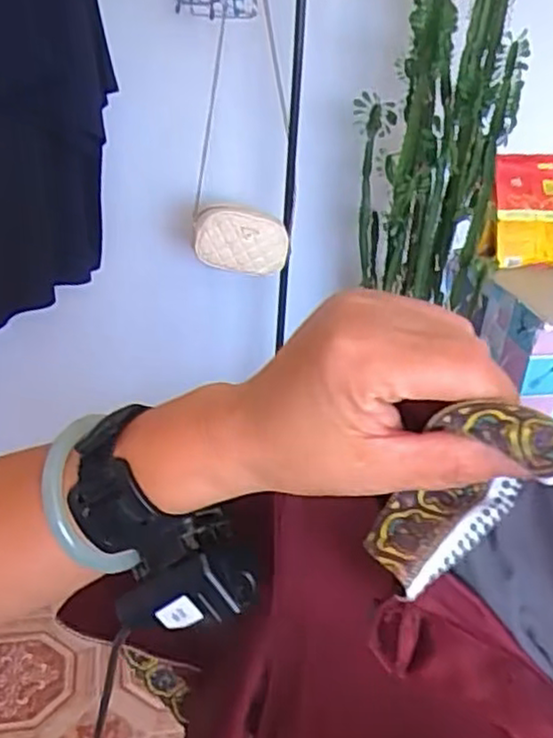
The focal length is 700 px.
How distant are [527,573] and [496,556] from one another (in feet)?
0.042

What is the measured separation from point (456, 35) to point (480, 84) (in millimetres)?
120

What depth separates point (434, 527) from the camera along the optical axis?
237mm

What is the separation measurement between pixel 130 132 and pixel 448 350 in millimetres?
1411

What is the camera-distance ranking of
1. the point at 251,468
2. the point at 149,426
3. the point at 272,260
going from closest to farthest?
1. the point at 251,468
2. the point at 149,426
3. the point at 272,260

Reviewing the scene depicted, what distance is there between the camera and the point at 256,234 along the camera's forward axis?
4.401ft

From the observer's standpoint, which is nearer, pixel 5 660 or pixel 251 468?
pixel 251 468

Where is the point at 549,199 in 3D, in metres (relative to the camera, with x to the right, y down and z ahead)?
(0.621, -0.386, 1.600)

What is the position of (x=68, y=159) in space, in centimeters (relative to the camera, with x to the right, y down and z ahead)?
(-40.1, -40.5, 132.9)

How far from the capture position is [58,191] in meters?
1.382

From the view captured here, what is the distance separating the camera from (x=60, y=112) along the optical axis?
1.269 metres

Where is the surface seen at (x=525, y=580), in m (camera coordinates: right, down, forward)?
(0.086, 0.072, 0.247)

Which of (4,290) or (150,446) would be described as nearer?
(150,446)

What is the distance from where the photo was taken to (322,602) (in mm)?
328

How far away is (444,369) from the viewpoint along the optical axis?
0.727 ft

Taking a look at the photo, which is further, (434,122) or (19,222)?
(19,222)

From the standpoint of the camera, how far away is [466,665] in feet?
0.795

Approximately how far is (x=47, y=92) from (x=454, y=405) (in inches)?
48.78

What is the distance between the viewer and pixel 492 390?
8.83 inches

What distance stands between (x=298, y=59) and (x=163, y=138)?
60.6 cm

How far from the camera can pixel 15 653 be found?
1.520 metres

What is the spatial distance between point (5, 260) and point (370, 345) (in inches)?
56.77

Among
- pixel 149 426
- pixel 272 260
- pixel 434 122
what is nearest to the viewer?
pixel 149 426
